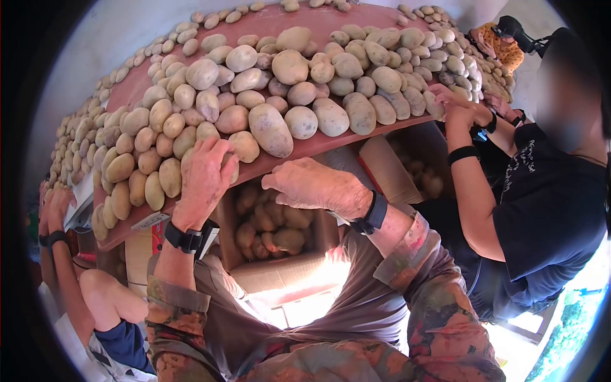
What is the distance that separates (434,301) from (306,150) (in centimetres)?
33.5

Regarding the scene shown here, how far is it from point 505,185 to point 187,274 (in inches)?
24.64

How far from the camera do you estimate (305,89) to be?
31.8 cm

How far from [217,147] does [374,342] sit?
0.388 metres

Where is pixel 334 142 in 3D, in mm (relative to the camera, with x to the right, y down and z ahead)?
(25, -111, 384)

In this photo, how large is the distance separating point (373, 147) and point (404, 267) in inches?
18.75

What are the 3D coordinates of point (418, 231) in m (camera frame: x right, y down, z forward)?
(0.136, 0.048, 0.251)

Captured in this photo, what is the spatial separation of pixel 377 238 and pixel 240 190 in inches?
18.20

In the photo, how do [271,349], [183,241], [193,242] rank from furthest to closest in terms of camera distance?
1. [271,349]
2. [193,242]
3. [183,241]

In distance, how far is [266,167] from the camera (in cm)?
36.3

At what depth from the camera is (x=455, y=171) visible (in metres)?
0.310

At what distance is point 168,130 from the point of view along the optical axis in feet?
0.837

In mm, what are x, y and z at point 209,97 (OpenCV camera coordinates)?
(-207, -182, 280)

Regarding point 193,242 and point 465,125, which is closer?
point 193,242

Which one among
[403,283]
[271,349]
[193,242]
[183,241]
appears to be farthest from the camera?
[271,349]

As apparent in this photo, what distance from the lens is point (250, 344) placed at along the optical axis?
277 mm

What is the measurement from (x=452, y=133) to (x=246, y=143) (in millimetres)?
396

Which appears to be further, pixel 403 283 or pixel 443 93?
pixel 443 93

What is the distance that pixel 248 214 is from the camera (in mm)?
610

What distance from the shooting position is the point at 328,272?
0.681 meters

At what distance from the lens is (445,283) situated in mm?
213

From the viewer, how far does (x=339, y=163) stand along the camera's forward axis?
0.829 m

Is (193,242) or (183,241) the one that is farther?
(193,242)
